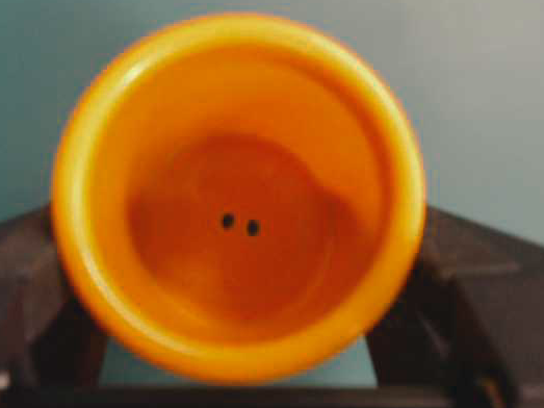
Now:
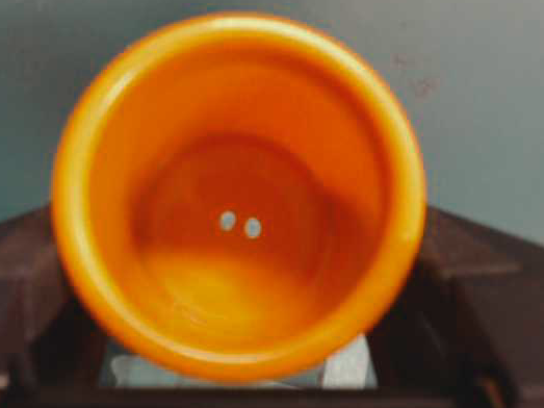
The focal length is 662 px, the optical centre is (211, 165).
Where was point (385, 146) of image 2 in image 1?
moved
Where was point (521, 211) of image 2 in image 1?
out of view
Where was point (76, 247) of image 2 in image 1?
moved
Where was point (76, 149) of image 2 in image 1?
moved
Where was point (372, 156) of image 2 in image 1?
moved
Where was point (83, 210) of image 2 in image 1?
moved
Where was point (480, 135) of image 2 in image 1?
out of view
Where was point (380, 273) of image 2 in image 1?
moved
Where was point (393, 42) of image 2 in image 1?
out of view
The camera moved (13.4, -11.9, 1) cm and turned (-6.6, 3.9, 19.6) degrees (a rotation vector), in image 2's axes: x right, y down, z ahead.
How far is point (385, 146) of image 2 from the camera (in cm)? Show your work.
Same point in image 1: it moved, so can't triangulate
Estimated depth ≈ 10.2 cm
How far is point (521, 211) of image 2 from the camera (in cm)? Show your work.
Same point in image 1: out of view, so can't triangulate
Estimated depth ≈ 19.4 cm
